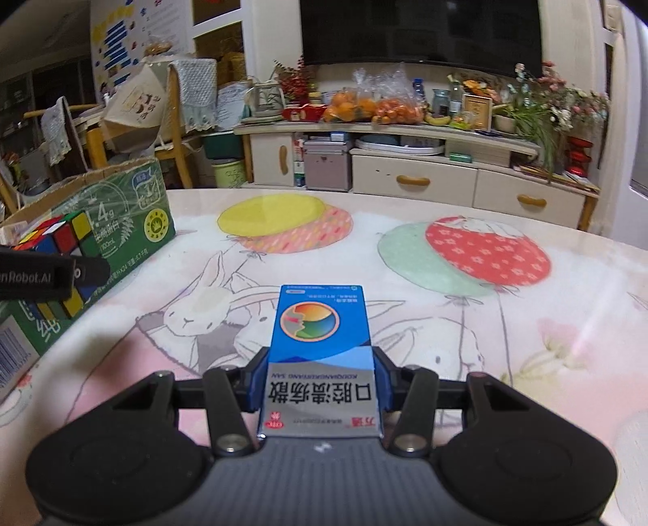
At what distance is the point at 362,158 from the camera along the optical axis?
1140mm

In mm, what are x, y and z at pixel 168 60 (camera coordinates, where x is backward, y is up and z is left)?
(-1019, 1082, 757)

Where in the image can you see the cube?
[61,243]

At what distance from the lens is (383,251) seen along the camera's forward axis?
10.75 inches

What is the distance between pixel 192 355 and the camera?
0.597 ft

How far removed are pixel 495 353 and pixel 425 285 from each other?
81 millimetres

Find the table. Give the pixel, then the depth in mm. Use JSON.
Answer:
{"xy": [446, 324], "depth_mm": 192}

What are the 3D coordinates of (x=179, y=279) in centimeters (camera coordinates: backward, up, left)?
(-25.5, 0.3, 13.3)

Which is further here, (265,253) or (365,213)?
(365,213)

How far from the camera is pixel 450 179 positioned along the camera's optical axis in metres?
1.052

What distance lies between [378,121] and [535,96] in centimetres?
75.0

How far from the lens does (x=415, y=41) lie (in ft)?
3.178

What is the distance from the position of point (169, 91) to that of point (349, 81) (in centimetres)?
88.0

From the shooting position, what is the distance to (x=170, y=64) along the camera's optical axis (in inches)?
40.03

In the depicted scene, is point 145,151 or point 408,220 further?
point 145,151

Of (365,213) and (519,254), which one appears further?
(365,213)

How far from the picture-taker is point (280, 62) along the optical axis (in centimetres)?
125.6

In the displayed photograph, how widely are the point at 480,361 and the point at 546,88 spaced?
4.667 feet

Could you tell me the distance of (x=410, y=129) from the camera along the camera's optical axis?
3.344 feet
